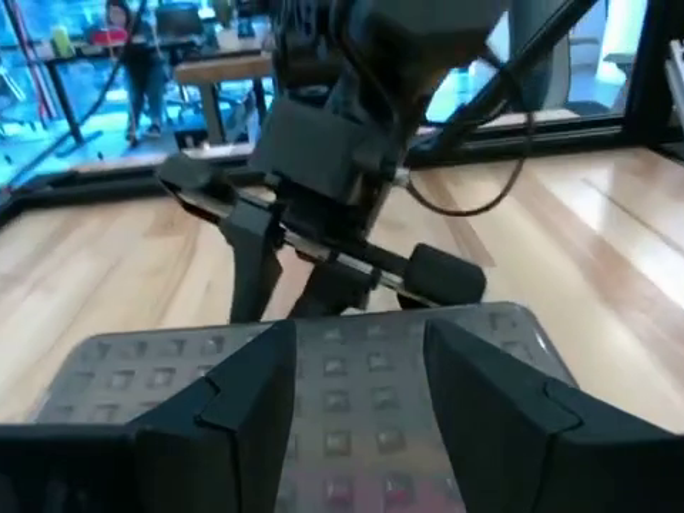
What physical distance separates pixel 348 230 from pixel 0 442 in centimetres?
21.3

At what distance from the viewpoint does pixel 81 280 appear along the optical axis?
396 millimetres

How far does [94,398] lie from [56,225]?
41.4 centimetres

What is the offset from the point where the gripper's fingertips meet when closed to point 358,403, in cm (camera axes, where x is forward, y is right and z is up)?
(5.6, 0.1, -3.3)

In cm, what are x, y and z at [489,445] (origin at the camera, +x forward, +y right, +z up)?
(7.5, 2.4, -3.1)

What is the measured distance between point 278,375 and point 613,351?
0.246m

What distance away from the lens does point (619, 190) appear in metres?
0.443

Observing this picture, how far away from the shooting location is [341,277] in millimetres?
234

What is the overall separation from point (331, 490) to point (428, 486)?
1.13 inches

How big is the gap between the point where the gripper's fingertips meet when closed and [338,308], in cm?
13.8

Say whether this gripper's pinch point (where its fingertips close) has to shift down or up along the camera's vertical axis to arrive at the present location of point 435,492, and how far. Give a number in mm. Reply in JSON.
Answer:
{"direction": "down", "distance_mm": 49}

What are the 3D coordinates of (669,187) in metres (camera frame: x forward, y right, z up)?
(0.438, 0.302, 0.064)

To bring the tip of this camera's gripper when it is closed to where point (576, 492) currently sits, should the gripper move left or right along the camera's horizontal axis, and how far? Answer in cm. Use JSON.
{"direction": "right", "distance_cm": 2.2}

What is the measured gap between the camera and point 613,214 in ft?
1.318

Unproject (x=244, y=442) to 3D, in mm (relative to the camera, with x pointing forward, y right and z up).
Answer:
(61, -13, -25)

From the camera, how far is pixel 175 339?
204 mm

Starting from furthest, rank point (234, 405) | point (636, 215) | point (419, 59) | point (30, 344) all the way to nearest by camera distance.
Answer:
point (636, 215) → point (30, 344) → point (419, 59) → point (234, 405)

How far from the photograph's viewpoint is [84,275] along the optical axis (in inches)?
15.76

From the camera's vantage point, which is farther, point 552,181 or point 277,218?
point 552,181

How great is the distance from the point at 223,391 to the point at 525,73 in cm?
54.3

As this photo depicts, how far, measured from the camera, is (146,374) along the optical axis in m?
0.186

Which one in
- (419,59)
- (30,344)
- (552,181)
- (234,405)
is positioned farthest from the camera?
(552,181)

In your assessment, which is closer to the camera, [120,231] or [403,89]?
[403,89]

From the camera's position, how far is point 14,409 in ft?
0.858

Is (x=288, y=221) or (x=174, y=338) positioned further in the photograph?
(x=288, y=221)

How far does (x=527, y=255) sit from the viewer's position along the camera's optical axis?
14.11 inches

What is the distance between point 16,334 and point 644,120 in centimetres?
63.4
